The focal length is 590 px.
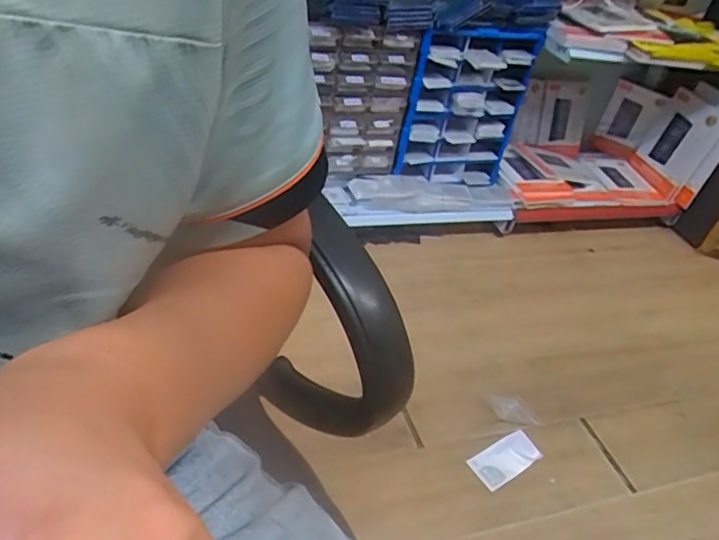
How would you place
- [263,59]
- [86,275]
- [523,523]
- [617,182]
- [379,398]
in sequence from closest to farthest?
[86,275]
[263,59]
[379,398]
[523,523]
[617,182]

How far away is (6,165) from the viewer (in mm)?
202

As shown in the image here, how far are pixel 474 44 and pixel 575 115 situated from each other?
72.1 cm

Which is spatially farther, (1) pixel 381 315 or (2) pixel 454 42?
(2) pixel 454 42

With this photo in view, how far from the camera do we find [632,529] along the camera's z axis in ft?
3.657

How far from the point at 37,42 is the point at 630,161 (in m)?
2.246

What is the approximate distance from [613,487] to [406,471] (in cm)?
40.9

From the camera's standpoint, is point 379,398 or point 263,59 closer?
point 263,59

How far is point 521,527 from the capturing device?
1.067 m

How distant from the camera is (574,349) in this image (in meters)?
1.547

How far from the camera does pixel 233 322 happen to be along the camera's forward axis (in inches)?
11.48

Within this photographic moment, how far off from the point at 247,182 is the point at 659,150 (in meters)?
2.444

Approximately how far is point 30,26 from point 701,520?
1.336 m

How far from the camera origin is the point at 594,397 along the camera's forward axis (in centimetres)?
136.9

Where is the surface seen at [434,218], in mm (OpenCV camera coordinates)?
(222, -154, 1757)

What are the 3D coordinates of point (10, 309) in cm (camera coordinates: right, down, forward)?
(-13.7, 1.5, 23.3)

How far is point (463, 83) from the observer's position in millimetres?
1628

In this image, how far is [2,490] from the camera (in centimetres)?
11.0

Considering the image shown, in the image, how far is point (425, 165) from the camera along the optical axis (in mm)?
1785

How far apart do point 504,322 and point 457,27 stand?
778 mm

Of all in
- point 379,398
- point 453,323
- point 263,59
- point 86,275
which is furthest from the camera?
point 453,323

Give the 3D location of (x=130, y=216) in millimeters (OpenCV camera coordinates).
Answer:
(-93, -22, 240)

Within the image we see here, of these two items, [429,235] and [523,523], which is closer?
[523,523]
